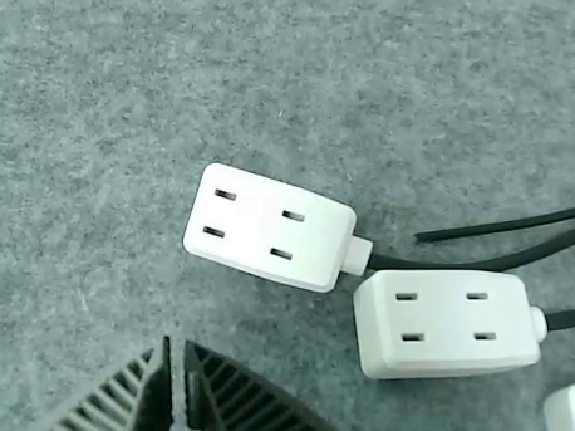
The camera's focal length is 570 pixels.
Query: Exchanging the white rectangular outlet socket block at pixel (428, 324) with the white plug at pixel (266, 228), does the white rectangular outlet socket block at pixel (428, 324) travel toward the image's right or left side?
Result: left
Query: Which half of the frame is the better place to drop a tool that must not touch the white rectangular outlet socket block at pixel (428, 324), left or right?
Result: left
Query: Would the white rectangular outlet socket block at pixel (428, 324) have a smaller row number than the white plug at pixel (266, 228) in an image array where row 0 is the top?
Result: no
